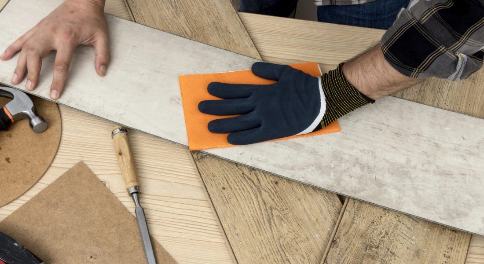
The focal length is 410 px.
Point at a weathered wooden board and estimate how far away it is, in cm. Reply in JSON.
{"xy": [269, 212], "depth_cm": 54.9}
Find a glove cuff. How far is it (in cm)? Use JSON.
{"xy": [339, 96], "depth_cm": 59.4}
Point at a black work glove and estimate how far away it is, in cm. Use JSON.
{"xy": [280, 104], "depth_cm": 60.7}
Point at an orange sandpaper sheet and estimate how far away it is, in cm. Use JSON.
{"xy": [201, 94], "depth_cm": 62.1}
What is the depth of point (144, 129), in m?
0.586
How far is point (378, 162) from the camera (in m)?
0.582
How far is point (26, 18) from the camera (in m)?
0.670
